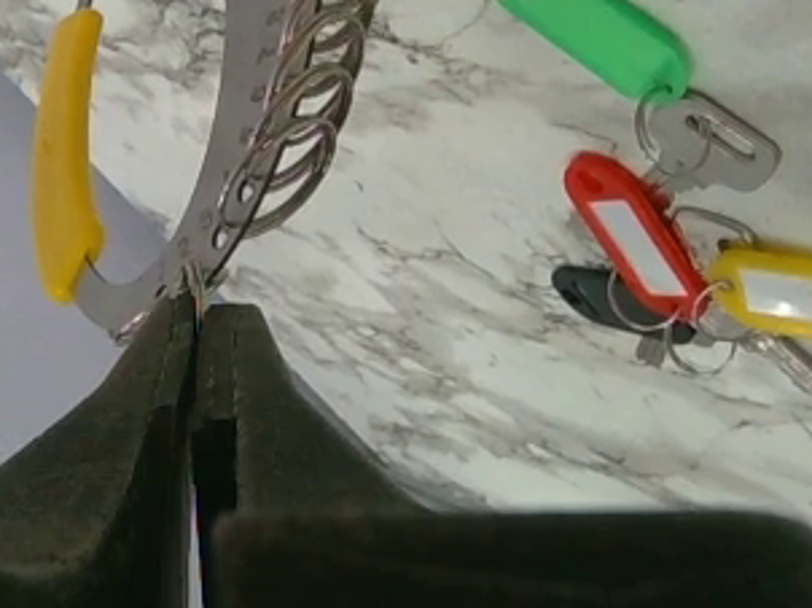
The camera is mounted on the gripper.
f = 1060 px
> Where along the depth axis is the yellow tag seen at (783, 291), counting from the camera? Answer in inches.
8.7in
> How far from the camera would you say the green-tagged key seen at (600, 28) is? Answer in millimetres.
201mm
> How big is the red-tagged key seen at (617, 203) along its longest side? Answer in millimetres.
48mm
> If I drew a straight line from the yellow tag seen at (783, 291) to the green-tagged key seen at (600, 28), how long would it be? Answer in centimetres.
7.1cm
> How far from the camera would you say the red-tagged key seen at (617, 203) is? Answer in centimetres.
24.3cm
